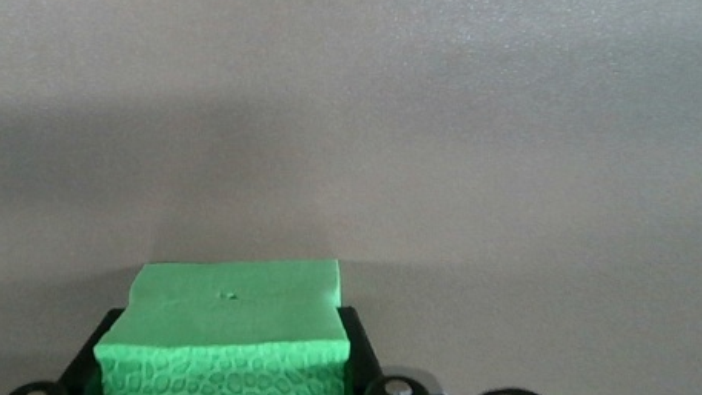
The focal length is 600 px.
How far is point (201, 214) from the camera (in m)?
0.185
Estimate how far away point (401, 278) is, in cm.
18.3
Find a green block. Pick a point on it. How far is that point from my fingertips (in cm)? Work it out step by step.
Where the fingertips would meet: pixel (231, 334), depth: about 16.4 cm
Green block: pixel (225, 357), depth: about 12.9 cm
Forward = object depth - fingertip depth = 12.9 - 16.4 = -3.5 cm
Right of the fingertips: about 0.1 cm
Down from the fingertips: about -0.8 cm
Total distance = sqrt(forward^2 + right^2 + down^2) = sqrt((-3.5)^2 + 0.1^2 + (-0.8)^2) = 3.6 cm
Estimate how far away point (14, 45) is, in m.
0.183
